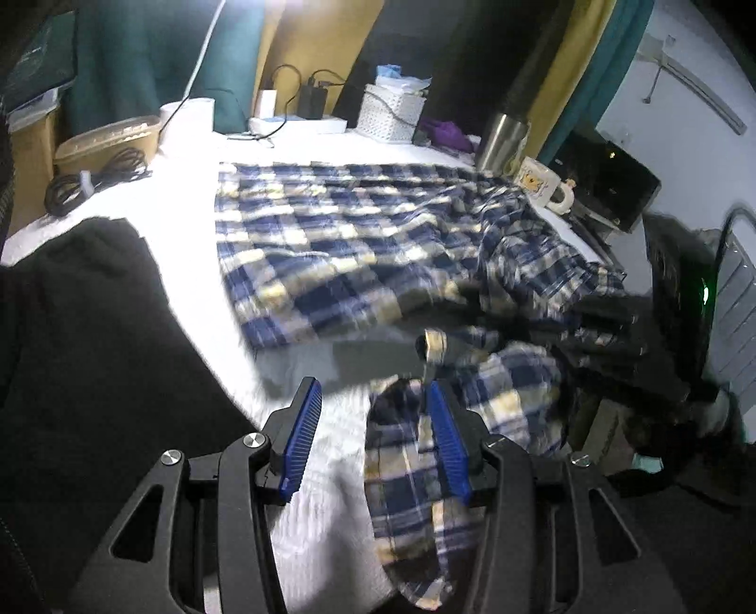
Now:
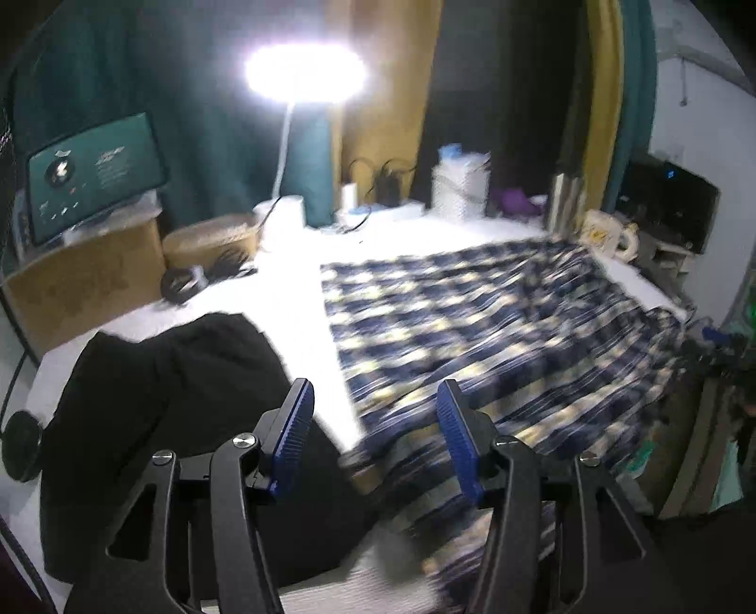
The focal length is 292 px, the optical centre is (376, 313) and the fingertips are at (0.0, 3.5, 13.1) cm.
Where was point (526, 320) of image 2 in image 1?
[449, 243]
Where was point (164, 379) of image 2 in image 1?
[21, 299]
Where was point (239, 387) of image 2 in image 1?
[99, 300]
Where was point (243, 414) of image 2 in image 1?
[100, 336]
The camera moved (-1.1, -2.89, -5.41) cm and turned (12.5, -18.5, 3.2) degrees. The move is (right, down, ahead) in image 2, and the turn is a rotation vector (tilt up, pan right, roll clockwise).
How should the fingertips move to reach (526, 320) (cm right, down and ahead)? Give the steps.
In image 1: (449, 243)
Lens distortion: too large to triangulate
Estimated depth ≈ 30.8 cm
Right of the camera ≈ 17.4 cm
Down from the camera ≈ 0.9 cm
From the fingertips = (right, down, depth) - fingertips = (17.4, 0.9, 30.8) - (0.0, 3.5, 13.1) = (17.4, -2.6, 17.7) cm
Between the fingers? no
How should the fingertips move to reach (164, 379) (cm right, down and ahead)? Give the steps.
In image 1: (21, 299)
Lens distortion: too large to triangulate
Estimated depth ≈ 20.4 cm
Right of the camera ≈ -18.9 cm
Down from the camera ≈ 5.9 cm
From the fingertips = (right, down, depth) - fingertips = (-18.9, 5.9, 20.4) - (0.0, 3.5, 13.1) = (-18.9, 2.4, 7.3) cm
Between the fingers? no
